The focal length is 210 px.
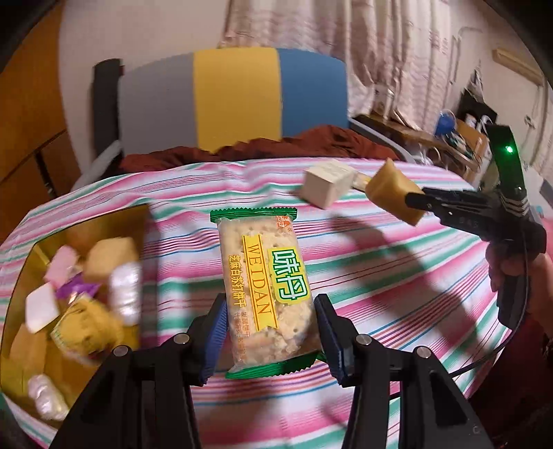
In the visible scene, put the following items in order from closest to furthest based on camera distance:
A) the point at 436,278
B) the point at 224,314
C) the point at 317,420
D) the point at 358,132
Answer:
1. the point at 224,314
2. the point at 317,420
3. the point at 436,278
4. the point at 358,132

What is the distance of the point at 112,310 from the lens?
0.16 metres

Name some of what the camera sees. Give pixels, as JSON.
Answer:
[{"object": "green-edged clear cracker packet", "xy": [267, 294]}]

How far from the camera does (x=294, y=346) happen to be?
0.316ft

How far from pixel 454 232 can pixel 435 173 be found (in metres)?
0.35

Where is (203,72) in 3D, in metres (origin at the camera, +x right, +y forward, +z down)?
(-0.287, 0.650, -0.708)

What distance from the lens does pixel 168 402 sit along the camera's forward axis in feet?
0.14

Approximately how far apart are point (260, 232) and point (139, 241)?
22.1cm

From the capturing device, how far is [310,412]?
0.430 feet

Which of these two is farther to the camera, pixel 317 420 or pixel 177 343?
pixel 317 420

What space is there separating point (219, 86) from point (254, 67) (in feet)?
0.57

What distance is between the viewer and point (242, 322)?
3.92 inches

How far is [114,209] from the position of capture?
1.037 feet

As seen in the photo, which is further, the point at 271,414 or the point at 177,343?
the point at 271,414

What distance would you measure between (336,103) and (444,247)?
0.91 metres

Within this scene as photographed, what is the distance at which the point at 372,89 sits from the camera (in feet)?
3.10

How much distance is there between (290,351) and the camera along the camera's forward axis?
0.10m

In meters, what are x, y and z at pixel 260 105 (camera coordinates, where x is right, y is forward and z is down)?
(-0.047, 0.786, -0.586)
